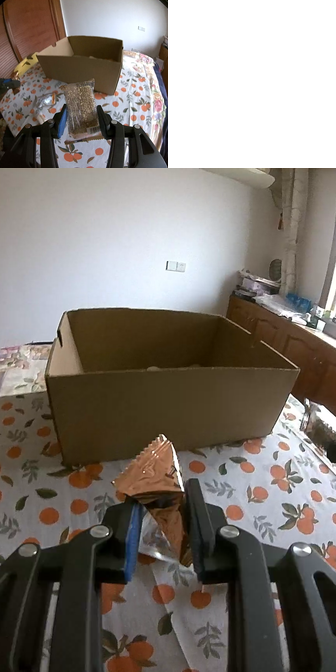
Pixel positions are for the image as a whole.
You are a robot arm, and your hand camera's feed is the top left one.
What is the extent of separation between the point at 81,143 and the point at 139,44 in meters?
2.08

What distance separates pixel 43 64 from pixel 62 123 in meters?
0.27

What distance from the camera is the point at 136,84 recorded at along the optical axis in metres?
0.27

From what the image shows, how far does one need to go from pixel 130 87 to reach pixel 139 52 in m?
1.89

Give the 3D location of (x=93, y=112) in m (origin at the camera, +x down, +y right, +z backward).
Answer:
(0.038, 0.012, -0.099)

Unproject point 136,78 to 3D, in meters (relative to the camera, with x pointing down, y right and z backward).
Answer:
(-0.023, 0.223, -0.289)

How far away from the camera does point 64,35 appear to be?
1867 millimetres

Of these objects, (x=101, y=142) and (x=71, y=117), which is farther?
(x=101, y=142)

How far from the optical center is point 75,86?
12.2 centimetres

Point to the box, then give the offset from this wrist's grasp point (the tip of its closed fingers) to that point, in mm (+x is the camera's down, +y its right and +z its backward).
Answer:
[79,69], offset (-79, -12, -95)

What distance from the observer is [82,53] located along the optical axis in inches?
17.34

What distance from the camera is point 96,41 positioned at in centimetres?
35.2

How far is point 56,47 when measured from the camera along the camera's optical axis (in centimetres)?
34.5

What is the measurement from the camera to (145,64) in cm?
78.7

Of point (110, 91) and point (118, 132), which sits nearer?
point (118, 132)

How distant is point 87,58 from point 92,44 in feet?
0.80

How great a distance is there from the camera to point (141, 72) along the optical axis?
69.2 centimetres

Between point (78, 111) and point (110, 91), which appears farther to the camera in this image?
point (110, 91)
